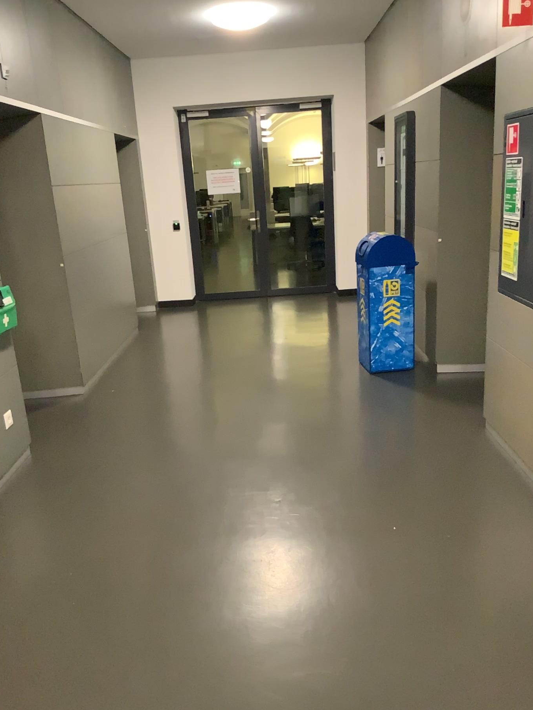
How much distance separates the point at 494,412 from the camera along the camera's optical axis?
3691 mm

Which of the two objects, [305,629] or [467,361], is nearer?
[305,629]

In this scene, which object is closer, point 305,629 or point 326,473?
point 305,629

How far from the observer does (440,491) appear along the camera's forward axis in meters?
3.09

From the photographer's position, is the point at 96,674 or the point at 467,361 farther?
the point at 467,361

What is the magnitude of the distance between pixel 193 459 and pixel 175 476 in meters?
0.22

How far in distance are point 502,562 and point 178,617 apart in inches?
50.8

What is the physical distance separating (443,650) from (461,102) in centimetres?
364

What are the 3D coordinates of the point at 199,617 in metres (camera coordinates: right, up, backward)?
(-0.25, -0.97, -2.31)

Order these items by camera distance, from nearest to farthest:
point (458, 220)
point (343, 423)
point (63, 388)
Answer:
point (343, 423)
point (458, 220)
point (63, 388)

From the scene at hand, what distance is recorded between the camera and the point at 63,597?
2.47 meters

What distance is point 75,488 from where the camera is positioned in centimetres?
337

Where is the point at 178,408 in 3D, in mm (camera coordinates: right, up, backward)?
(-620, -382, -4422)

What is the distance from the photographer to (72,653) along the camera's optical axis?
85.4 inches

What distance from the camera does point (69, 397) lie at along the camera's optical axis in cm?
485

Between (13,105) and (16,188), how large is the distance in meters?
0.77

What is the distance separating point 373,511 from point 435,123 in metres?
2.86

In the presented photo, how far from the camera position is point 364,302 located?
16.1 ft

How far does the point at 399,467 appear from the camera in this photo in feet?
11.0

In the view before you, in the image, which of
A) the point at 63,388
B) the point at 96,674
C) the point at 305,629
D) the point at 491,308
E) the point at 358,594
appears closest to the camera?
the point at 96,674

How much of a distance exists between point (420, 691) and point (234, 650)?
620 millimetres

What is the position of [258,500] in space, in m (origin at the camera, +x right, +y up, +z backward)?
(-0.04, -0.73, -3.13)

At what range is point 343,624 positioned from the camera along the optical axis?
2.23 meters
